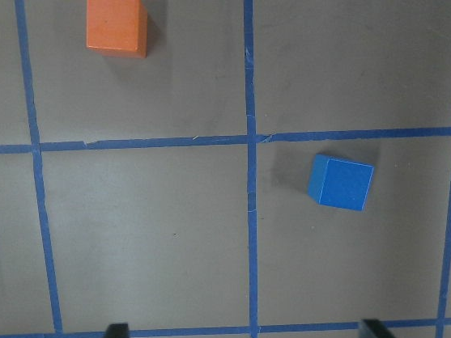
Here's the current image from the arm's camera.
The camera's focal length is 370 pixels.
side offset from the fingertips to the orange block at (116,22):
left by 11 centimeters
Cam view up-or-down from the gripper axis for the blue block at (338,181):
up
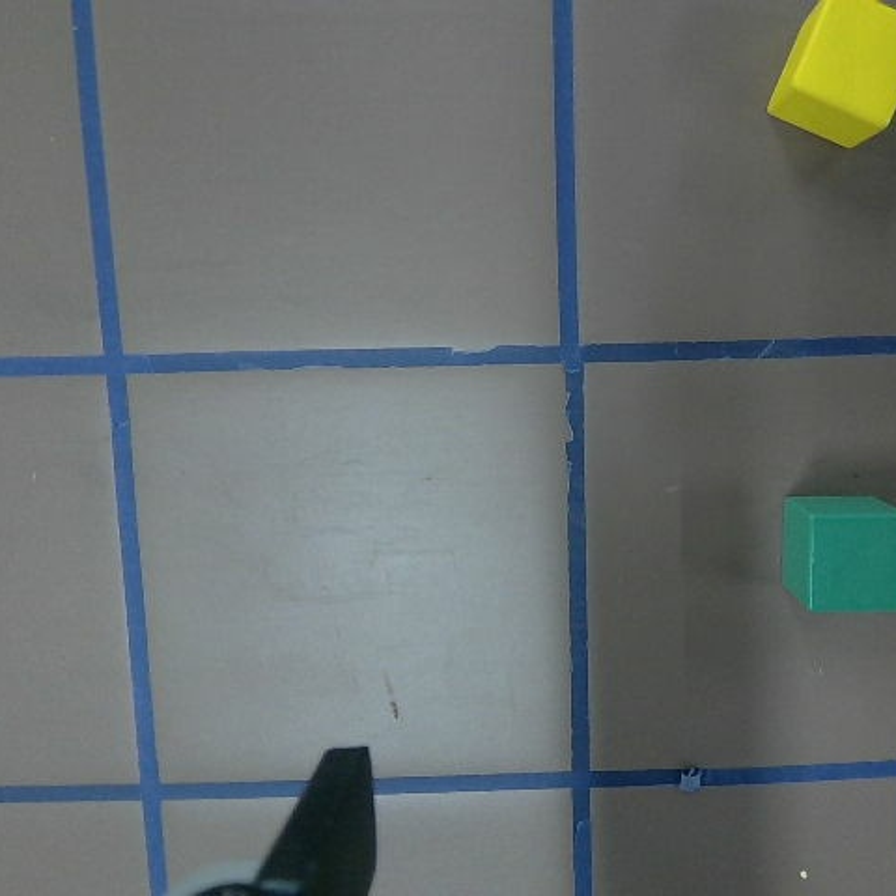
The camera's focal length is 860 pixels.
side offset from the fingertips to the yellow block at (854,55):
right by 12 centimeters
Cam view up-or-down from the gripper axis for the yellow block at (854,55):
up
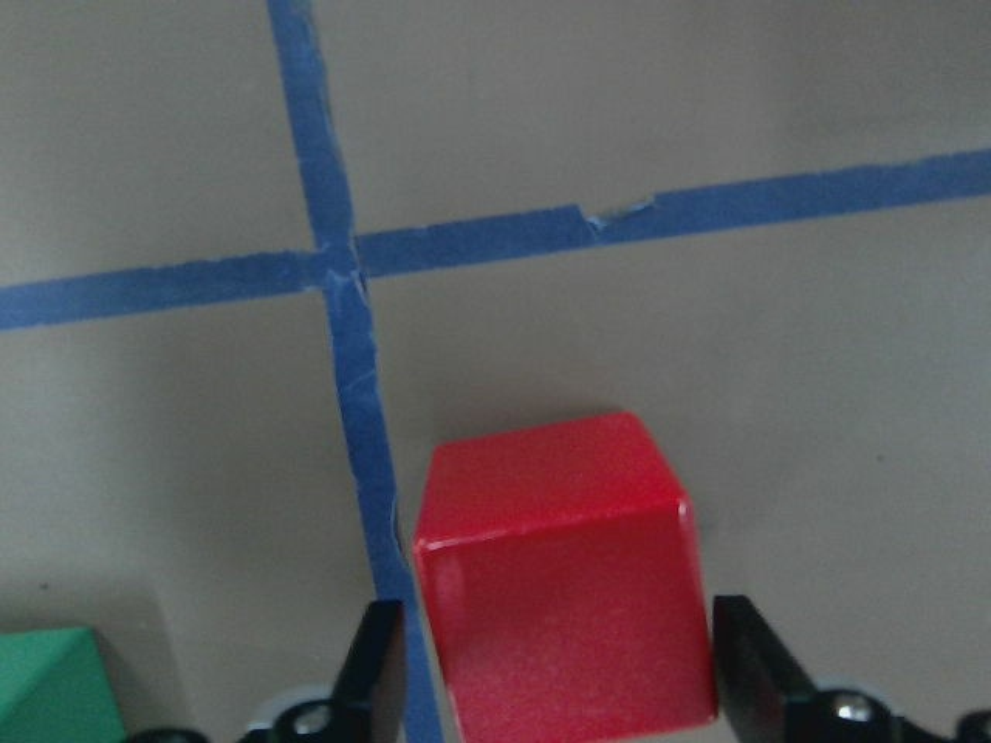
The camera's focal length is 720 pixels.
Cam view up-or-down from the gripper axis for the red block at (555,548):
up
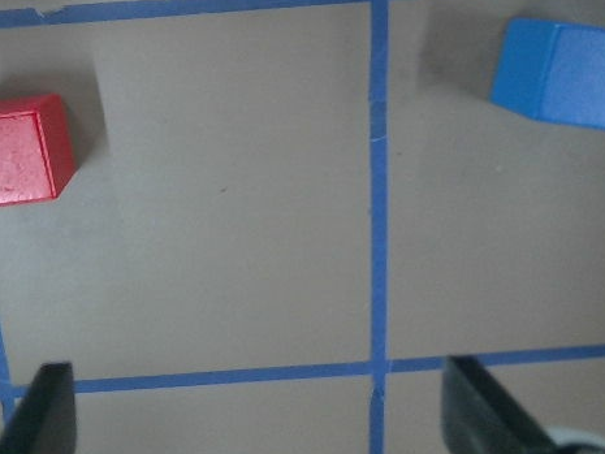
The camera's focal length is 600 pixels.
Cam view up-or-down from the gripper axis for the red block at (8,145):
up
